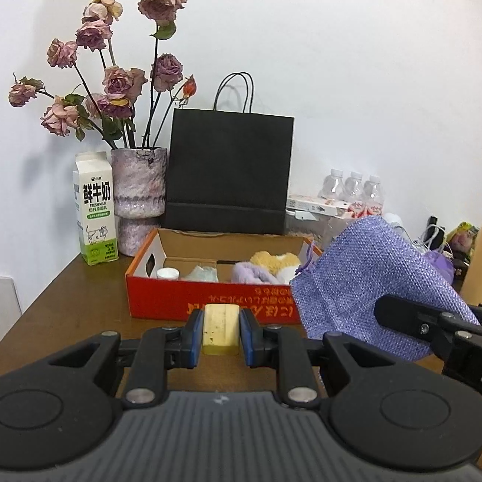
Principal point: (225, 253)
- What is the 3D position of the purple woven pouch relative to the camera, given as x, y, z in m with axes x right, y down, z forward?
= 0.090, 0.010, 0.154
